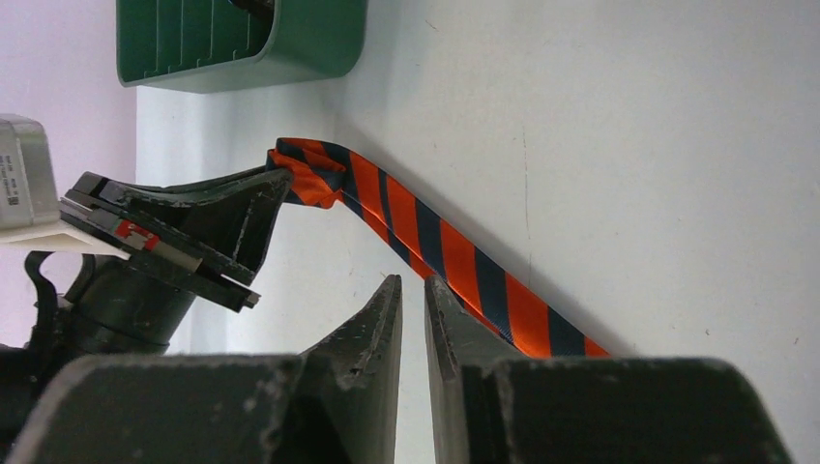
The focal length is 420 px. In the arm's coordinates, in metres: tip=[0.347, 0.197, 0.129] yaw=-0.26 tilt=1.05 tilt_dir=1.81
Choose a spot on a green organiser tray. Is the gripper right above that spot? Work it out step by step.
Green organiser tray: at (197, 47)
Going straight down, the gripper lands at: (549, 258)
Error right in the image ~ -0.310 m
Error up in the image ~ 0.190 m
Image right, in the arm's axes = (cos(yaw), sin(yaw)) = (cos(-0.26), sin(-0.26)) = (0.966, -0.257)
Image up, in the arm's axes = (-sin(yaw), cos(yaw)) = (0.257, 0.966)
Move = error right * image right + error up * image up = -0.310 * (0.966, -0.257) + 0.190 * (0.257, 0.966) = (-0.251, 0.263) m
Target = tip + move = (0.347, 0.197) + (-0.251, 0.263) = (0.096, 0.460) m
Length of the move = sqrt((-0.251)**2 + 0.263**2) = 0.364 m
Lined up (within 0.02 m)? 0.364 >= 0.02, so no
